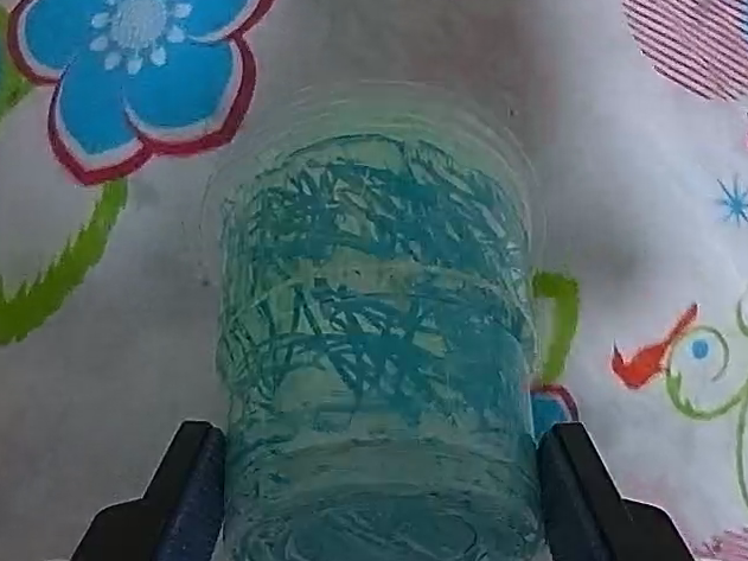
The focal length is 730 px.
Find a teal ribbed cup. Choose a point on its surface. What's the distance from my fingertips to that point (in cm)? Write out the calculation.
Where the fingertips would meet: pixel (388, 456), depth ≈ 12.9 cm
Teal ribbed cup: pixel (371, 238), depth ≈ 11.9 cm
Ahead = object depth − fingertip depth = 11.9 − 12.9 = -1.0 cm
Right of the fingertips ≈ -0.3 cm
Down from the fingertips ≈ -3.9 cm
Straight-line distance = √(ahead² + right² + down²) = √((-1.0)² + (-0.3)² + (-3.9)²) = 4.0 cm
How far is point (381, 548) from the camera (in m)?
0.105
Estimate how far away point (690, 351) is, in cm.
19.5
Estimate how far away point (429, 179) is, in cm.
12.5
